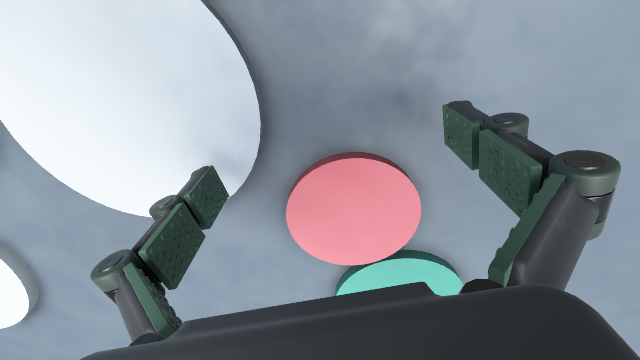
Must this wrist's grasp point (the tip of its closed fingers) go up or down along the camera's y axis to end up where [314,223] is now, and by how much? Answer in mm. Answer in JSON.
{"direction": "down", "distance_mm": 52}

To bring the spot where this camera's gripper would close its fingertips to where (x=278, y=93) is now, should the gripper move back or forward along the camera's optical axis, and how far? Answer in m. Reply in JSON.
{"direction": "forward", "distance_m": 0.021}

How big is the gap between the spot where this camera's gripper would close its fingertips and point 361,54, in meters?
0.068

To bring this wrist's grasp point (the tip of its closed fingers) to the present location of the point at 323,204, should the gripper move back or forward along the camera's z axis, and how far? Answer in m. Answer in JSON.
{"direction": "forward", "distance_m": 0.054}

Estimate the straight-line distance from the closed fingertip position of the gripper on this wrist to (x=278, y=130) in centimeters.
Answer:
5.2

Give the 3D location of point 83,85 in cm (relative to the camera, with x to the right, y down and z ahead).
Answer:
(-15.2, -6.1, 17.9)

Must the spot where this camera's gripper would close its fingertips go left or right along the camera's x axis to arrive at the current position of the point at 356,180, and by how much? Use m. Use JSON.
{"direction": "right", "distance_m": 0.024}

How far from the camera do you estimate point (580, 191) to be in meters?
0.082

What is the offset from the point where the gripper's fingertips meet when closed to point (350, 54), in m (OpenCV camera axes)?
(0.016, -0.064, 0.008)

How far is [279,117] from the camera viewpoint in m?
0.199

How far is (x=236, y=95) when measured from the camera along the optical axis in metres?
0.181

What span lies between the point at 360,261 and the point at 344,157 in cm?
10.6

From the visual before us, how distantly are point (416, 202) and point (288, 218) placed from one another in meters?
0.104

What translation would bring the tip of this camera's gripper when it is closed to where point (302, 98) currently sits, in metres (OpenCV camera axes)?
(-0.015, -0.040, 0.022)

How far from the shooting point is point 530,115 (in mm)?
195

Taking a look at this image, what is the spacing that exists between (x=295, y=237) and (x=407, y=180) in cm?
10.5

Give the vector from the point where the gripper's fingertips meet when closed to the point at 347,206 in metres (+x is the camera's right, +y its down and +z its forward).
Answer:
(0.019, 0.037, 0.054)

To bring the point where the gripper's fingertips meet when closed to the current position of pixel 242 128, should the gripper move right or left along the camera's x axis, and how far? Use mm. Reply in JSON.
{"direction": "left", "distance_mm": 57}

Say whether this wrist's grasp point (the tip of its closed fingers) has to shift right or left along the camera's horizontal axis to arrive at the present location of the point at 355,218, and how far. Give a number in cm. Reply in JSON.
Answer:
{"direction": "right", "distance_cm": 2.6}

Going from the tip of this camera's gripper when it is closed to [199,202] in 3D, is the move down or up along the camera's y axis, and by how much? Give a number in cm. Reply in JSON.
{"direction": "down", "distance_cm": 2.8}
